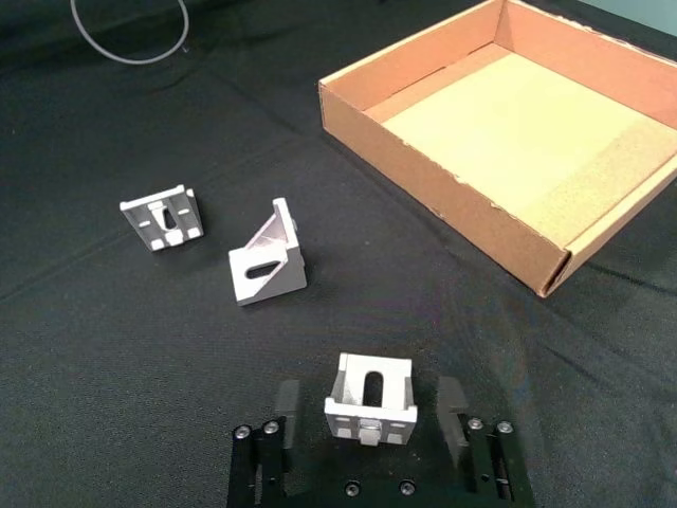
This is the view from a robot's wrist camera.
which one closer to camera, point column 652, row 447 or the brown cardboard box at pixel column 444, row 206? -> Point column 652, row 447.
which one closer to camera, point column 563, row 132 or point column 353, row 345? -> Point column 353, row 345.
which one closer to camera, point column 129, row 20 or point column 563, row 445? -> Point column 563, row 445.
which one closer to camera, point column 78, row 170 or point column 358, row 230? -> Point column 358, row 230.
